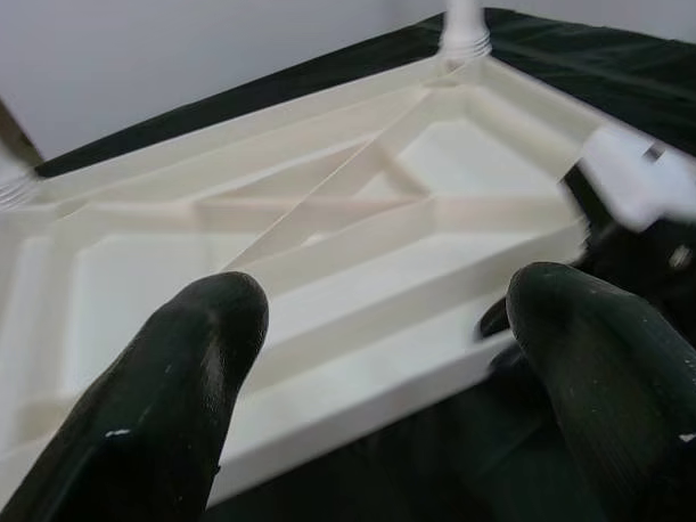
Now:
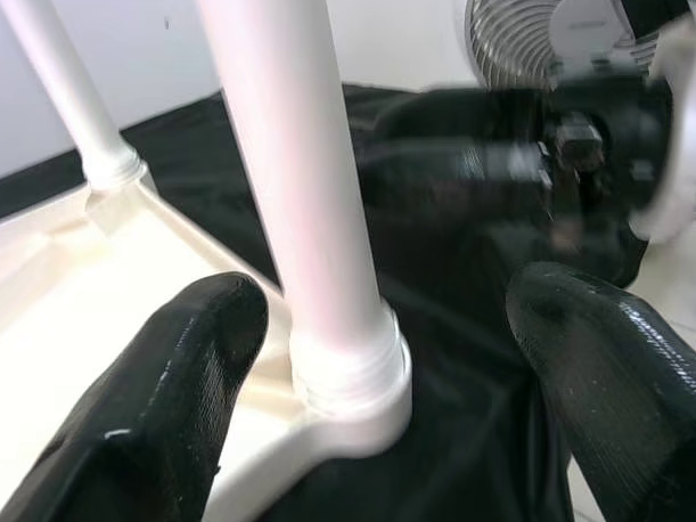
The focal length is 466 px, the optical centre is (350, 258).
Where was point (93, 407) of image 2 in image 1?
on the gripper
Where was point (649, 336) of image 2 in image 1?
on the gripper
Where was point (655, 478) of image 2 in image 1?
on the gripper
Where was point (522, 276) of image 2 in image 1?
on the gripper
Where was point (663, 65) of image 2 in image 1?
out of view
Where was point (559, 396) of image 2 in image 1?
on the gripper
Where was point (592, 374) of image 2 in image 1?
on the gripper
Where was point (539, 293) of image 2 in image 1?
on the gripper
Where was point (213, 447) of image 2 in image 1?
on the gripper
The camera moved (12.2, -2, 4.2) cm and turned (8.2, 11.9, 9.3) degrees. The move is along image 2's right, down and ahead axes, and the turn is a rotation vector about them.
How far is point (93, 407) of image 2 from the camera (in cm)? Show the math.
In image 1: it moves with the camera, so can't triangulate
Depth ≈ 5.8 cm
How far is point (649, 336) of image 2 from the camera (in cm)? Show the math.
In image 1: it moves with the camera, so can't triangulate
Depth ≈ 6.6 cm
